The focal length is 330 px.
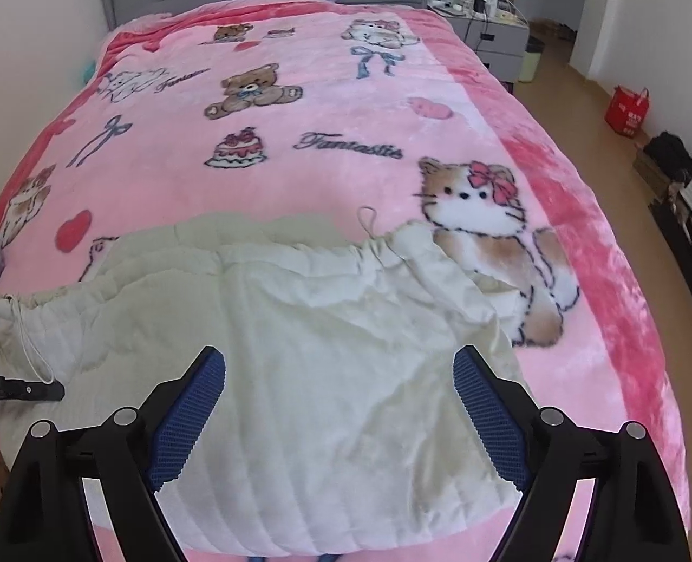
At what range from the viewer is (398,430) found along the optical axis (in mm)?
191

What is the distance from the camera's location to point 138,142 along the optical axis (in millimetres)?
502

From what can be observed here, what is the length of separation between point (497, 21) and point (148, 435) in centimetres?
166.3

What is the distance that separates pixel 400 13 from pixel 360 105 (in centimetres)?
72.6

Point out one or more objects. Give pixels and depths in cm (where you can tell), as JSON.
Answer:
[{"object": "cream jacket", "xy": [318, 354]}, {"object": "bed", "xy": [583, 257], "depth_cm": 34.1}]

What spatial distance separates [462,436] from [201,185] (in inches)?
17.08

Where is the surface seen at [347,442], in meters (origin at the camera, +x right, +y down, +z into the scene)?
(0.001, 0.094, 0.180)

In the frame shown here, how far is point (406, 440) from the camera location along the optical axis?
189 millimetres

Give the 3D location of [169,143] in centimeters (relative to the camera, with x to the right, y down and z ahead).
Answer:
(-30.7, -23.7, 48.8)

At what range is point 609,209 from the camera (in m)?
0.999

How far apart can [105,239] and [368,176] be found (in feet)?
1.243

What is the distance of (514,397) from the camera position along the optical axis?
0.081 m

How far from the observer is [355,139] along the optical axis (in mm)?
458

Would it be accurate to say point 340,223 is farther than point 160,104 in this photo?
No

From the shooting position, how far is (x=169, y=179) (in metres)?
0.437

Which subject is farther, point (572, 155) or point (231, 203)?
point (572, 155)

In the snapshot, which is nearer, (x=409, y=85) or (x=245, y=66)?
(x=409, y=85)

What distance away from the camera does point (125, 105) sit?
608 mm
